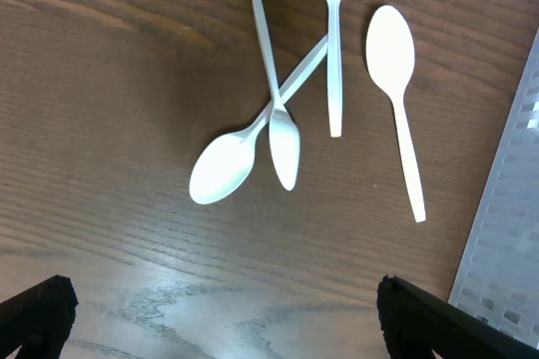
Does the spoon seen at (390, 40) lie on the left-hand or right-hand side of the gripper? Answer in JSON.
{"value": "right"}
What is the remaining forward travel for the fingers to reach the spoon seen at (390, 40), in inches? Answer in JSON.
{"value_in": 7.6}
